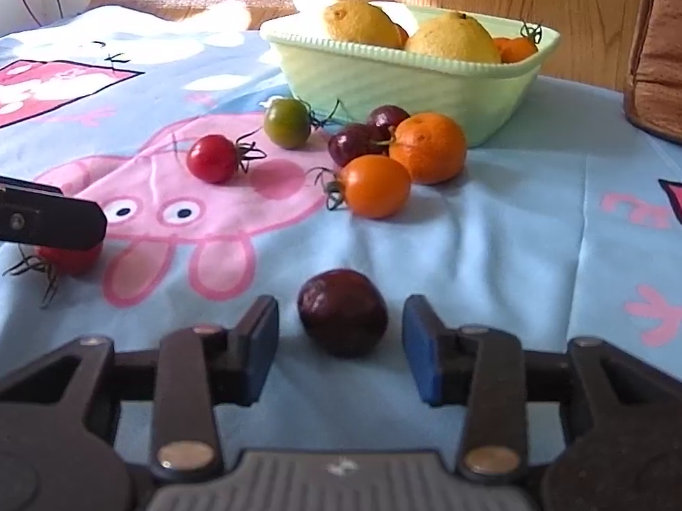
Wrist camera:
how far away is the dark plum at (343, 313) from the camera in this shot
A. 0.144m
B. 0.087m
A. 0.144m

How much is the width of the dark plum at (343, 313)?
0.024m

